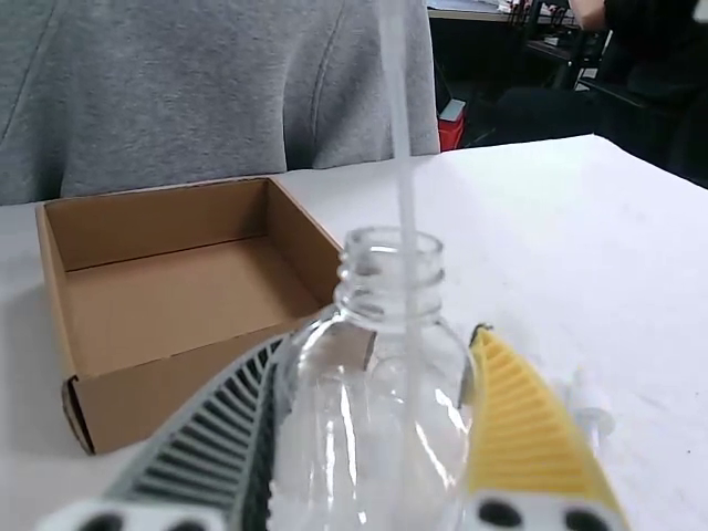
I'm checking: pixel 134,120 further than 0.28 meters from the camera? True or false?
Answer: True.
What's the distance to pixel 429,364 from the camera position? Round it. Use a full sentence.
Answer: Measured from the camera, pixel 429,364 is 11 centimeters away.
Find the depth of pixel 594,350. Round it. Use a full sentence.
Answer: From the viewpoint of this photo, pixel 594,350 is 38 centimeters away.
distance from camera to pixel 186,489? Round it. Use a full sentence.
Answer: Pixel 186,489 lies at roughly 8 centimeters from the camera.
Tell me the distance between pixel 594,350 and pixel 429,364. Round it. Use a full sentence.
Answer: Measured point to point, pixel 594,350 and pixel 429,364 are 31 centimeters apart.
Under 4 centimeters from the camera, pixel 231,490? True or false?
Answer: False.
